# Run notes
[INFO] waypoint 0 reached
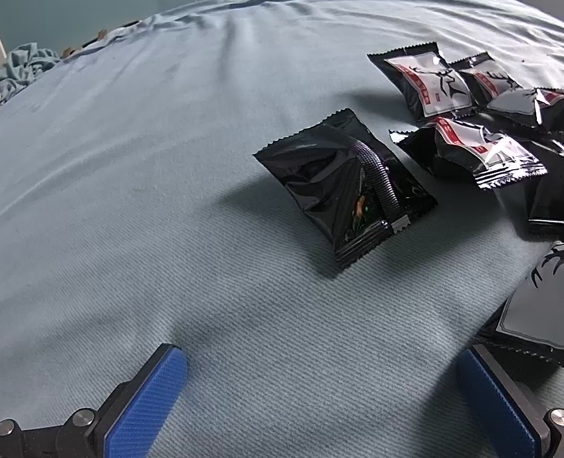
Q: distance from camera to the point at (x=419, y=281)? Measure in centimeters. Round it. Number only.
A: 12
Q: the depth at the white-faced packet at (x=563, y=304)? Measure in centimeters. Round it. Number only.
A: 8
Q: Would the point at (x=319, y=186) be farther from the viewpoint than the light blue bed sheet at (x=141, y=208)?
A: No
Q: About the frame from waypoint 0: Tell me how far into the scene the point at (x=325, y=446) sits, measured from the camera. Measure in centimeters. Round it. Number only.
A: 9
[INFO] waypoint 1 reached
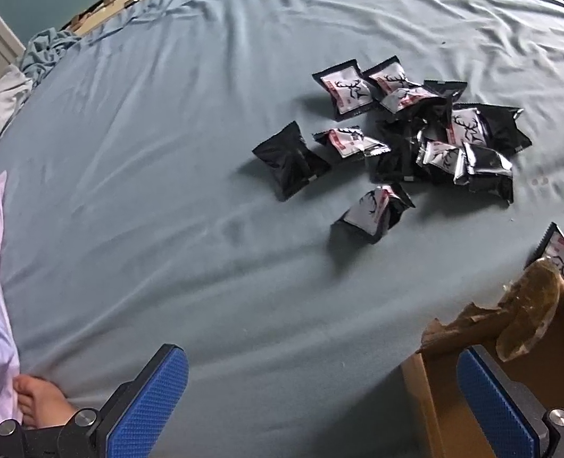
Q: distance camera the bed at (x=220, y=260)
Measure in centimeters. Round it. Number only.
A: 32
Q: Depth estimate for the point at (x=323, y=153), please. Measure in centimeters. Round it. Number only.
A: 35
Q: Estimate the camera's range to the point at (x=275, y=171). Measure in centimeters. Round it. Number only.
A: 34
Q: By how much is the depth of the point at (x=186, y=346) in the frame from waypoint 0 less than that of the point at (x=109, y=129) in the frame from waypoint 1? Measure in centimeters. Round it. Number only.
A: 35
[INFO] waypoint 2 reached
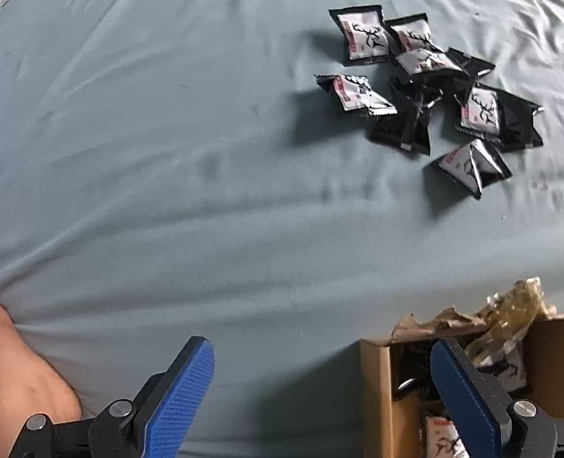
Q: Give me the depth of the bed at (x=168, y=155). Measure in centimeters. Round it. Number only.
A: 30
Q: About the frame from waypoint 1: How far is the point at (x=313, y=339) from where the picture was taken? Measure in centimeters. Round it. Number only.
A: 27
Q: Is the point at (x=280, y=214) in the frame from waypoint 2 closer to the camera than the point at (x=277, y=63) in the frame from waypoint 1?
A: Yes
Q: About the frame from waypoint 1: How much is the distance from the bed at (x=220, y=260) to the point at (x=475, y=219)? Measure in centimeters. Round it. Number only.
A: 26
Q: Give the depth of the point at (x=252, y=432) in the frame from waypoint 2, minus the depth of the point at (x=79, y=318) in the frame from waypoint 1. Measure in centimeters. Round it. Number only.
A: -10
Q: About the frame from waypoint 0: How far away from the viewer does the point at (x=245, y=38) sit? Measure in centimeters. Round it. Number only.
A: 35
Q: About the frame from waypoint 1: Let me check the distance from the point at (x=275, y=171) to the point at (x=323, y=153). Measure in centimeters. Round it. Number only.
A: 6
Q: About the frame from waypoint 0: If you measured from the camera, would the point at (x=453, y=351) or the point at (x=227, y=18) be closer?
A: point at (x=453, y=351)
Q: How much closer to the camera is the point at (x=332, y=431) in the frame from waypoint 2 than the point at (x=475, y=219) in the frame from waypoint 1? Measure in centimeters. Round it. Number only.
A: 4
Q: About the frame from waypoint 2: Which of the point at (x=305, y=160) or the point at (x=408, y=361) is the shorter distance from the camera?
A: point at (x=408, y=361)
